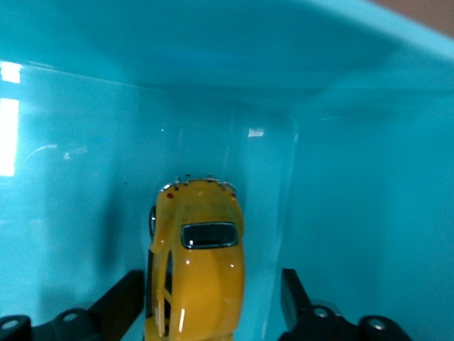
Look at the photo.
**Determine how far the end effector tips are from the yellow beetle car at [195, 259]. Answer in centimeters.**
6.4 centimeters

